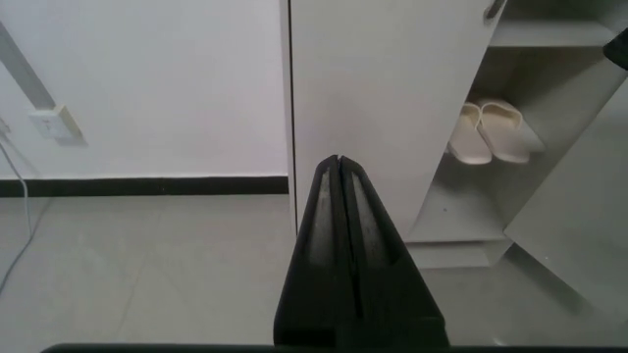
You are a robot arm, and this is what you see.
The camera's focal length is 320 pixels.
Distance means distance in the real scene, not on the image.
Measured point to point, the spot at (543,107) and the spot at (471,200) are 11.9 in apart.
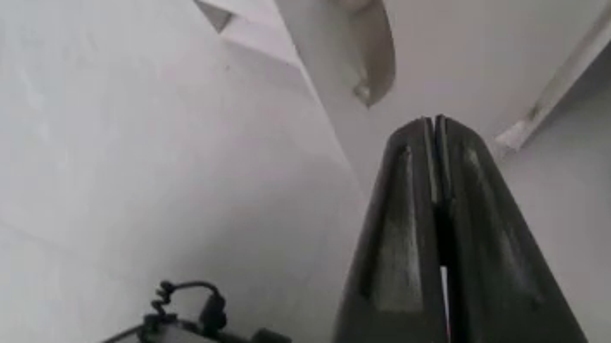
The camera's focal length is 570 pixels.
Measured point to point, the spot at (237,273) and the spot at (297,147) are 10.2 in apart.
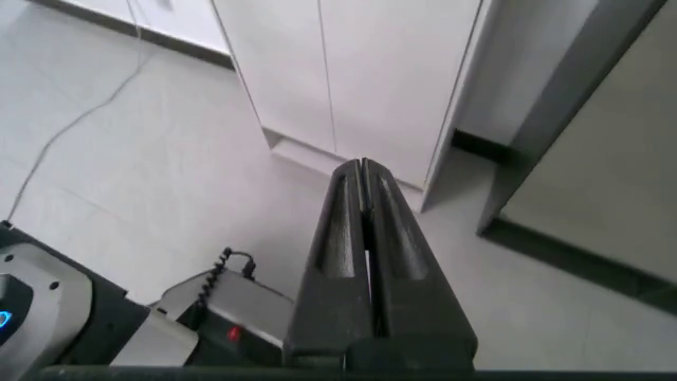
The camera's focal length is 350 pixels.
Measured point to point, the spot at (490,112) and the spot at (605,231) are 18.4 in apart.
